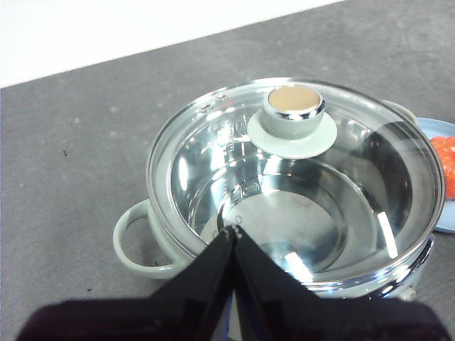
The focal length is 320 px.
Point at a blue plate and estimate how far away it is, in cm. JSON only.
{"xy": [434, 128], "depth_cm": 49.8}
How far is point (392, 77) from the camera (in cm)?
62.3
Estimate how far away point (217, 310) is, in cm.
9.1
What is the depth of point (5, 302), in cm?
34.6
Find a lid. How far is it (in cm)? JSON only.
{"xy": [340, 207], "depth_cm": 35.5}
